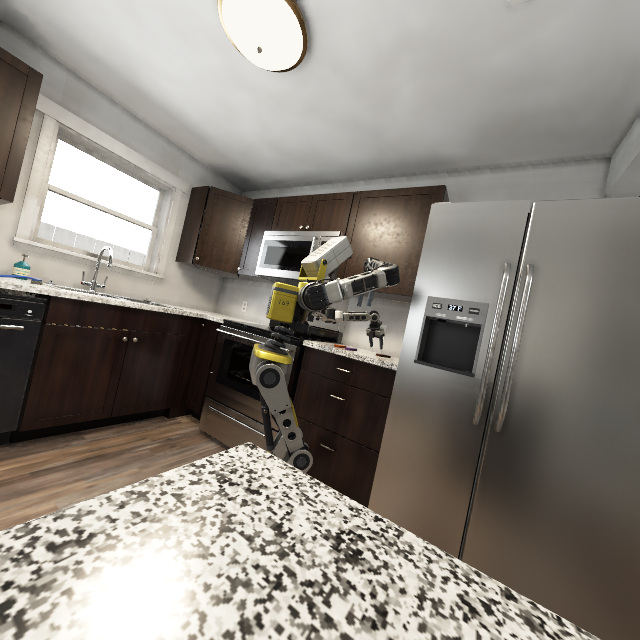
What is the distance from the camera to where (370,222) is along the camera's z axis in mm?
2016

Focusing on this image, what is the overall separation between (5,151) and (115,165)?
0.86 meters

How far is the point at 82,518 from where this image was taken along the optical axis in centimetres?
13.7

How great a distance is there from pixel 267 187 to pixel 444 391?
8.980 ft

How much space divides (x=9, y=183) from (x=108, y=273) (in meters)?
0.82

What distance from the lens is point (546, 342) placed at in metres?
1.05

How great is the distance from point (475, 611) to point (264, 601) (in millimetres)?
102

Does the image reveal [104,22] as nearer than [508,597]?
No

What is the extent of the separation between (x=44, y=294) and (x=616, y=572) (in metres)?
2.81

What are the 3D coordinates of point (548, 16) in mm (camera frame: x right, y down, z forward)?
(876, -1163, 1052)

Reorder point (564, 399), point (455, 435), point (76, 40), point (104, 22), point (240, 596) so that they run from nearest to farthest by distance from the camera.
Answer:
1. point (240, 596)
2. point (564, 399)
3. point (455, 435)
4. point (104, 22)
5. point (76, 40)

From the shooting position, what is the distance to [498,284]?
115.5cm

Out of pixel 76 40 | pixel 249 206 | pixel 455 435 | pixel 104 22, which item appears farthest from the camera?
pixel 249 206

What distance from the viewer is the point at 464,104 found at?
149.6 cm

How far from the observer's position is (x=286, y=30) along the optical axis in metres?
1.24

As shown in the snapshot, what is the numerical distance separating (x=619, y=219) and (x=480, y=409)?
0.85 meters

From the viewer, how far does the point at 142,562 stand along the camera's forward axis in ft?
0.40

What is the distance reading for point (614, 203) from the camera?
100.5cm

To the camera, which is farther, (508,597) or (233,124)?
(233,124)

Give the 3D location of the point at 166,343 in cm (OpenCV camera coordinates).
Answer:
(-119.9, 18.3, 214.3)

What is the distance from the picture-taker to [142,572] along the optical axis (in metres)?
0.12

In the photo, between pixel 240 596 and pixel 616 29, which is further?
pixel 616 29

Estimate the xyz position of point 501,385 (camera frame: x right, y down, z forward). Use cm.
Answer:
(73.2, 26.4, 110.7)
